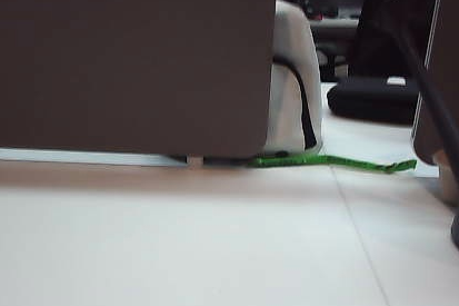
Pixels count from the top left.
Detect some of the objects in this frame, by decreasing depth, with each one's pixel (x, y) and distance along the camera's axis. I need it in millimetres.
1. black case: [373, 99]; 1009 mm
2. green strap: [302, 159]; 772 mm
3. white bag: [295, 105]; 754 mm

